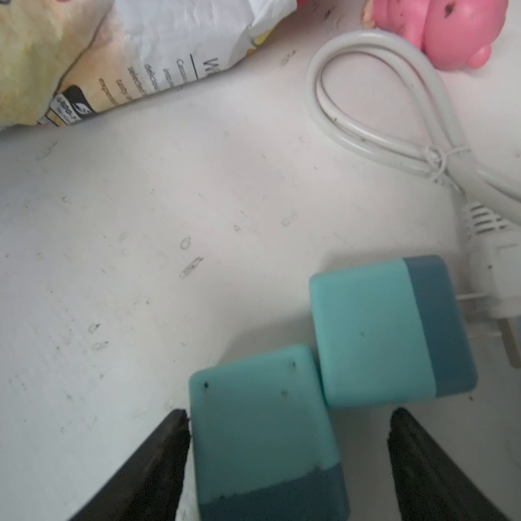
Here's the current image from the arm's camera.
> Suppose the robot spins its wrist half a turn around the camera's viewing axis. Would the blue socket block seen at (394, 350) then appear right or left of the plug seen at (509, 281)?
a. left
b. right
b. right
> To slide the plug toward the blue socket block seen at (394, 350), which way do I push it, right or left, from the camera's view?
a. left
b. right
a. left
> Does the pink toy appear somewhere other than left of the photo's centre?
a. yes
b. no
a. yes
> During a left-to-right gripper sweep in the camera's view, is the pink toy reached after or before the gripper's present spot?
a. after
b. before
a. after
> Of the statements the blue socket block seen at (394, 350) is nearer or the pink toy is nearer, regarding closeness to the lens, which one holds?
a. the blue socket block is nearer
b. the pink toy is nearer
a. the blue socket block is nearer
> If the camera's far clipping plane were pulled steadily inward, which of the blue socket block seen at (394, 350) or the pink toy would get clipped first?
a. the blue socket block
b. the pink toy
b. the pink toy
